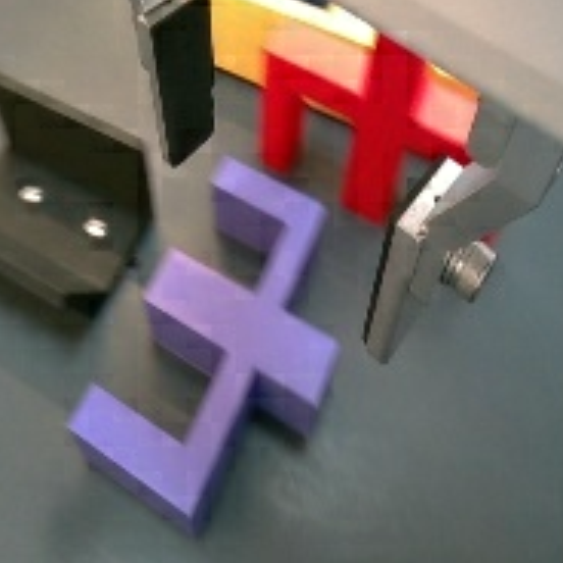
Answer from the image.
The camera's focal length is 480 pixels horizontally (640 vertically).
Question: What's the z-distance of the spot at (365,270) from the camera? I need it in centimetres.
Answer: 30.8

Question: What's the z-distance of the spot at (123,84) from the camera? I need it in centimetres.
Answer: 37.6

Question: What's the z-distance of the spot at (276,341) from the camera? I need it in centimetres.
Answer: 24.4

